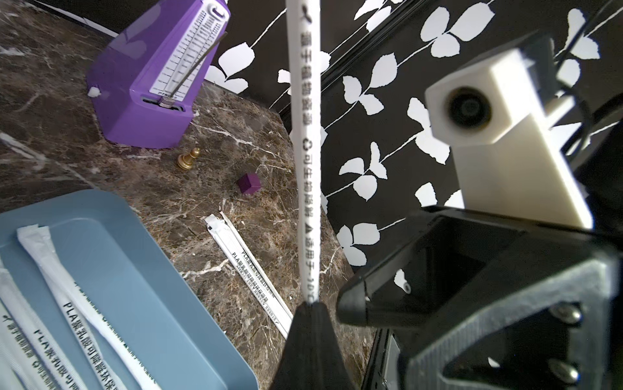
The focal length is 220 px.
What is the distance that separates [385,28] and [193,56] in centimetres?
58.9

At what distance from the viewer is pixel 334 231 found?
0.690 m

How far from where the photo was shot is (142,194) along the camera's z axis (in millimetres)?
277

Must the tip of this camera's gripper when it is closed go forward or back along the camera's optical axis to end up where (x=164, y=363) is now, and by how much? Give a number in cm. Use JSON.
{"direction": "forward", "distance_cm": 12.1}

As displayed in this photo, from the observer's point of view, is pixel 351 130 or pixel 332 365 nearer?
pixel 332 365

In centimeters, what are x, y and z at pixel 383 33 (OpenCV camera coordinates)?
(22.5, -42.4, 63.5)

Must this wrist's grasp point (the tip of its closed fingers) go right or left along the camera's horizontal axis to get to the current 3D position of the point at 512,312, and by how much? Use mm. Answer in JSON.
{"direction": "right", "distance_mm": 64}

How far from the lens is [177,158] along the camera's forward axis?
0.335 m

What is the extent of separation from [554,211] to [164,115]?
0.362m

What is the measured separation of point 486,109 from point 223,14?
0.268 m

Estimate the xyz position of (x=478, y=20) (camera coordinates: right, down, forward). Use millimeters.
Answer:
(432, -394, 543)

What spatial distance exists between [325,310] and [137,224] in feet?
0.730

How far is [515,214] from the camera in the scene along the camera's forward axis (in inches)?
4.21

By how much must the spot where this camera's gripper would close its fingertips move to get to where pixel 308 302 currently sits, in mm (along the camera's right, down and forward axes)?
(1, -8, -6)

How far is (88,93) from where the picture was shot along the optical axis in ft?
0.917

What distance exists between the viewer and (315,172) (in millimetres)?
67

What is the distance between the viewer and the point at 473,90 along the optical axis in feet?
0.297

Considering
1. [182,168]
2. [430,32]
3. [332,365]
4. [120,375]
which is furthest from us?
[430,32]

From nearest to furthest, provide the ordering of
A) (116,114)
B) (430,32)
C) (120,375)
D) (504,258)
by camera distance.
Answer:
1. (504,258)
2. (120,375)
3. (116,114)
4. (430,32)

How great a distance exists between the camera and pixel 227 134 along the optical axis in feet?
1.562

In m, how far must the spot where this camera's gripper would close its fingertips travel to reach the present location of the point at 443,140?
0.102

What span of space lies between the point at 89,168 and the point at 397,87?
0.696m

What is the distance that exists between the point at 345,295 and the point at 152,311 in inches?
9.01

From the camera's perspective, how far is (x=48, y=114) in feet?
0.772

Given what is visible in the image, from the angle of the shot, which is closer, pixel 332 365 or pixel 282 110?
pixel 332 365

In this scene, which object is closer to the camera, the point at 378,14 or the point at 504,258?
the point at 504,258

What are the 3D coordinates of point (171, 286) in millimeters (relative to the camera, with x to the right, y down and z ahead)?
(-142, 96, 231)
